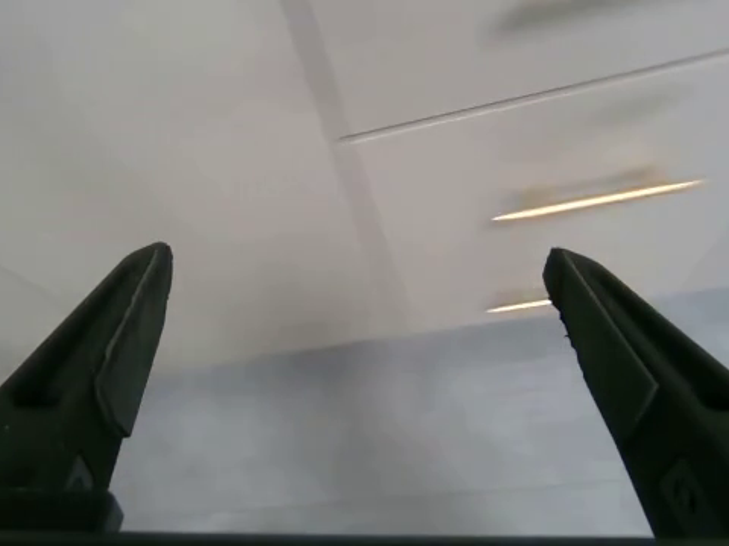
[INFO] the surface at (465, 463) depth from viewpoint (centimetres): 75
[INFO] the surface at (511, 338) depth from viewpoint (centimetres): 81
[INFO] the surface at (353, 382) z distance from camera (centimetres): 84
[INFO] direct distance the surface at (189, 466)–the surface at (302, 370) (centimetres): 26
[INFO] the surface at (511, 338) / the surface at (353, 382) distance (centimetres): 27
